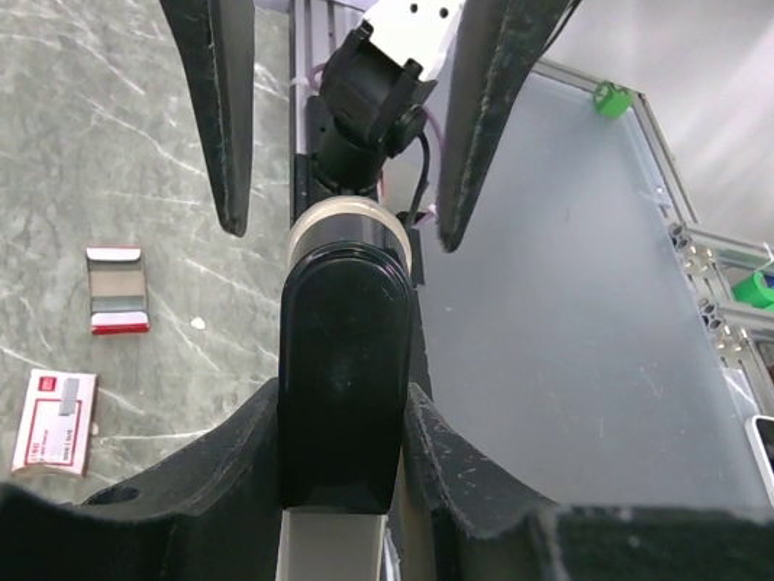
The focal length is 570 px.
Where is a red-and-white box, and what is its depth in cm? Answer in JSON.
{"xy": [52, 420], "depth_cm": 35.2}
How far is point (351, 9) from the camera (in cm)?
70.9
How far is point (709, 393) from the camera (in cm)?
62.6
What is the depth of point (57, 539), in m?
0.037
